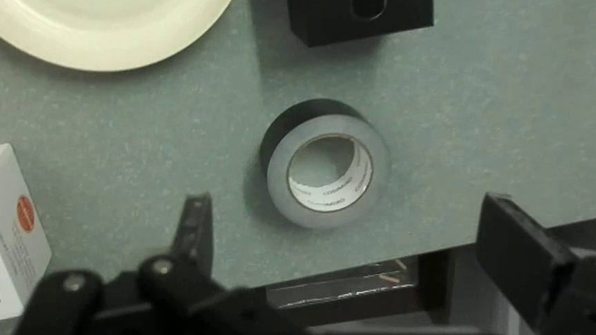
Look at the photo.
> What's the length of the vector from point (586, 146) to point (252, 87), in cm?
Roughly 36.2 cm.
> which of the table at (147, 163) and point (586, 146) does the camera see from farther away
That would be point (586, 146).
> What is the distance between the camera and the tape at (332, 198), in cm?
The tape at (332, 198) sits about 50.6 cm away.
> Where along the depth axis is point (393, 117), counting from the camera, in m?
Point (393, 117) sits about 0.515 m away.
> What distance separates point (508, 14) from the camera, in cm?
Roughly 49.3 cm from the viewpoint.
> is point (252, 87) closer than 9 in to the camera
No.
